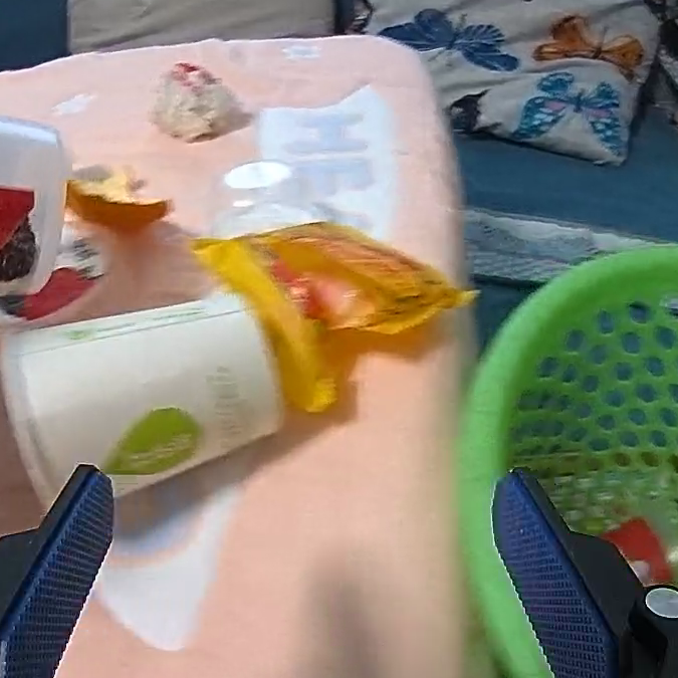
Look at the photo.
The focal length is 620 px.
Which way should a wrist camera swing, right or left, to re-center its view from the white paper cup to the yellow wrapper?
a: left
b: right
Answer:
b
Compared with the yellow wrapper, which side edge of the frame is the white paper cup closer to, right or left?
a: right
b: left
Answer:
b
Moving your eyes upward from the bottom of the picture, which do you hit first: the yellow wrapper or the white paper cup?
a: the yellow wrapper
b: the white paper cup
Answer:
b
